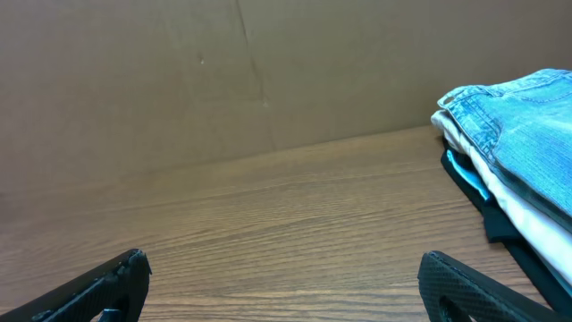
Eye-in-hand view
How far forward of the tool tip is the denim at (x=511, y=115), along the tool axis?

27.5 cm

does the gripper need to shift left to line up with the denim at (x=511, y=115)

nope

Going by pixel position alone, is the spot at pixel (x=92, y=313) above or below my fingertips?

below

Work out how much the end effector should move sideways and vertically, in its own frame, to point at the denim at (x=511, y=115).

27.9 cm to the right, 2.6 cm down

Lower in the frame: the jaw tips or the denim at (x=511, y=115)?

the jaw tips

